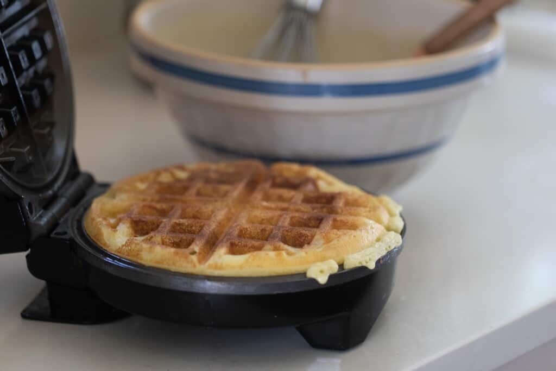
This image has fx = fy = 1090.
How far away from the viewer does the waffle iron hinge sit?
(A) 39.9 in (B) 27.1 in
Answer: B
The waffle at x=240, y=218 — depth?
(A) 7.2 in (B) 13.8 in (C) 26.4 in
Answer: C
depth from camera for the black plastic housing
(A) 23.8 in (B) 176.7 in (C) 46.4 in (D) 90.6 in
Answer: A
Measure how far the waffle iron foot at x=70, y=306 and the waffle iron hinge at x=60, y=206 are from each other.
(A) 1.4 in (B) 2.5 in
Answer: B
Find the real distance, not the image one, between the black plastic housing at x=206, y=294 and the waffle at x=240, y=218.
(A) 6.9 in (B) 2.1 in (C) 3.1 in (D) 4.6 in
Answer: C
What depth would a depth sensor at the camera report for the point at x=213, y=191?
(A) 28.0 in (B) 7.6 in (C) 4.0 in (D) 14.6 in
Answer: A
